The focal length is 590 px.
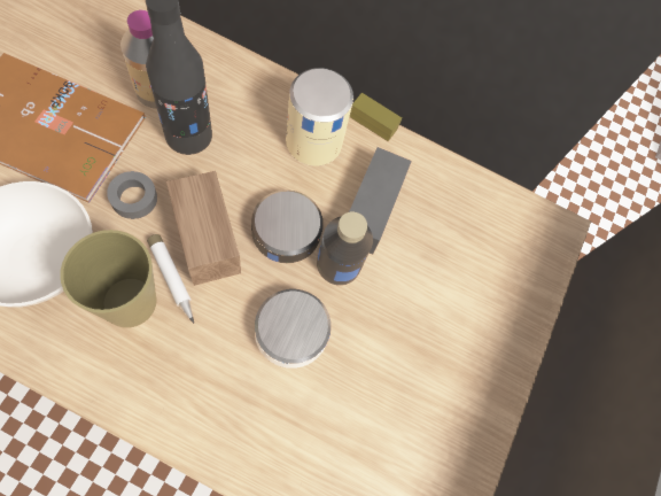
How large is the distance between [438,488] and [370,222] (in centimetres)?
30.6

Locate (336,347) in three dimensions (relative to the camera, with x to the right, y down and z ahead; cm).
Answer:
(0.7, 11.5, 68.7)

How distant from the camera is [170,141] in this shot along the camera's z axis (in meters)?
0.74

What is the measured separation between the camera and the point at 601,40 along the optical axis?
930 mm

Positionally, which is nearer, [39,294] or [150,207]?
[39,294]

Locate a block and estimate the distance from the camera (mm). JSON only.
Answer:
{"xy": [204, 227], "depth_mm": 658}

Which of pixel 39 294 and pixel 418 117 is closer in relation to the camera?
pixel 39 294

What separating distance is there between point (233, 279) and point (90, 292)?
0.514 feet

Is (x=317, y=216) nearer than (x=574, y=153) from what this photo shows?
Yes

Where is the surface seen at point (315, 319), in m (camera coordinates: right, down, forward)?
(-0.017, 0.080, 0.660)

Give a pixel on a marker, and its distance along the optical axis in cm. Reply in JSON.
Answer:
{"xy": [170, 274], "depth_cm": 68.0}

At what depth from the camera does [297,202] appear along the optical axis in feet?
2.33

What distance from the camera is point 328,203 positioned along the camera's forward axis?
2.474ft

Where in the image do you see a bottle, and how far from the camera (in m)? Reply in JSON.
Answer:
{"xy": [177, 77], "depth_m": 0.621}

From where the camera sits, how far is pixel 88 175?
71.9cm

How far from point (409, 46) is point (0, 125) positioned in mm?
726

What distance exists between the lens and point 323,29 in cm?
120.9

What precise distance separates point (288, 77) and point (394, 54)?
16.80 inches

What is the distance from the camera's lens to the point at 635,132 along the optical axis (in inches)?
64.19

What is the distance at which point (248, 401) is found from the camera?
2.147 feet
